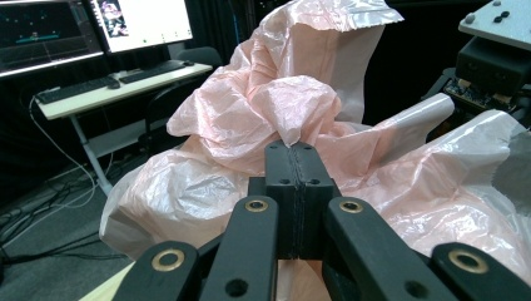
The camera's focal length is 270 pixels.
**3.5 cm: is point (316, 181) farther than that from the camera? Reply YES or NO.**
YES

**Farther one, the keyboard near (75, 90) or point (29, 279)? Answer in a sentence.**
In this photo, of the keyboard near (75, 90) and point (29, 279), the more distant one is the keyboard near (75, 90).

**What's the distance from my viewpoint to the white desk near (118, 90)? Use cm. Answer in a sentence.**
The white desk near (118, 90) is at a depth of 163.5 cm.

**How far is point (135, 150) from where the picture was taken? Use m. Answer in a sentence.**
The distance between the lens and point (135, 150) is 2.436 m.

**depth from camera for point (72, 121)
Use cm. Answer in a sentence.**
The camera is separated from point (72, 121) by 173.3 cm.

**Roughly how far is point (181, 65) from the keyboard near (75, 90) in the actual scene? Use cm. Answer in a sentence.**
distance from point (181, 65) to the keyboard near (75, 90) is roughly 72.1 cm

